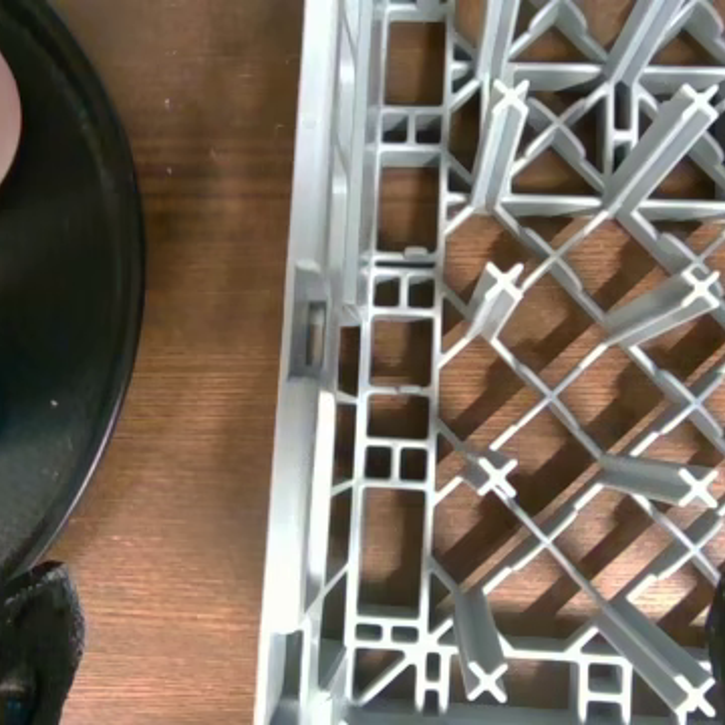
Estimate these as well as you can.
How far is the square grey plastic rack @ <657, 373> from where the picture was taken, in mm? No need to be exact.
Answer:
approx. 249 mm
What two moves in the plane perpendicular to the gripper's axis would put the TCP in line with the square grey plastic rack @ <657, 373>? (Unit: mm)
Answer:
right: 103 mm / down: 37 mm
